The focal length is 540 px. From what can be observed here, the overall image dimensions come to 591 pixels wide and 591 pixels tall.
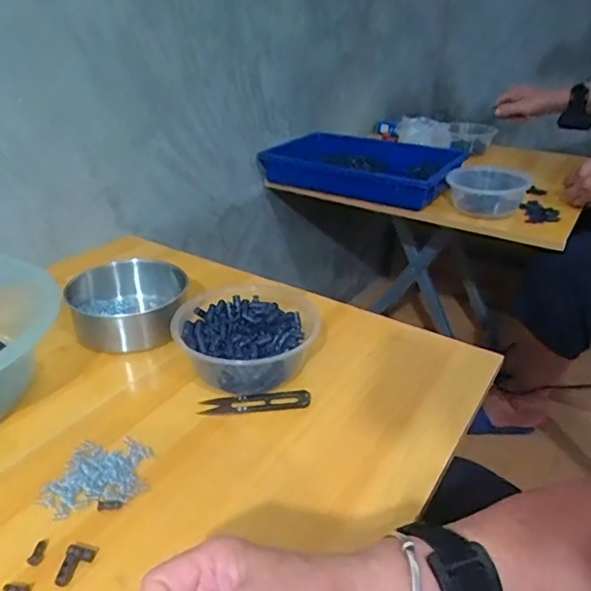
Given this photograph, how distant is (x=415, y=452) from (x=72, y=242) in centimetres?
52.3

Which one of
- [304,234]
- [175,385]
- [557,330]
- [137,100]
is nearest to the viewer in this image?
[175,385]

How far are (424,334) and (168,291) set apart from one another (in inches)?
11.55

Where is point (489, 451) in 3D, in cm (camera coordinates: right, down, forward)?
(37.4, 29.9, 103.1)

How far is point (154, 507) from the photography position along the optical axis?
0.394 m

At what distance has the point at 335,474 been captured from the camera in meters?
0.422

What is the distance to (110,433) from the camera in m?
0.462

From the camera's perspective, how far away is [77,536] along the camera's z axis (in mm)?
370

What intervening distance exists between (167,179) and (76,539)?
0.562 metres

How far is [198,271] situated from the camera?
691 mm

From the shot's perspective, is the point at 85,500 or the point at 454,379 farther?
the point at 454,379

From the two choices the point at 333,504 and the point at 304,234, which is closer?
the point at 333,504

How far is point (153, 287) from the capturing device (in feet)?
2.034

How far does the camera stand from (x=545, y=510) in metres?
0.305

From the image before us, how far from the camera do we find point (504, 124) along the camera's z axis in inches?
37.09

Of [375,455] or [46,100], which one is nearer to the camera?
[375,455]

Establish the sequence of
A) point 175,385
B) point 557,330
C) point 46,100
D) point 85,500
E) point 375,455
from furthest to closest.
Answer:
point 557,330
point 46,100
point 175,385
point 375,455
point 85,500

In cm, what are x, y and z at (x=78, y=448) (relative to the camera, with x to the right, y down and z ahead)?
(-17.6, 12.4, 43.5)

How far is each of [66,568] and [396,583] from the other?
0.718 ft

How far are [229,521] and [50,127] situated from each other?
0.521m

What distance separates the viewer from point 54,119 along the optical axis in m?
0.655

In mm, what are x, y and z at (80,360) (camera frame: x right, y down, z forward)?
(-221, 66, 549)

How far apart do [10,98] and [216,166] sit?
341mm
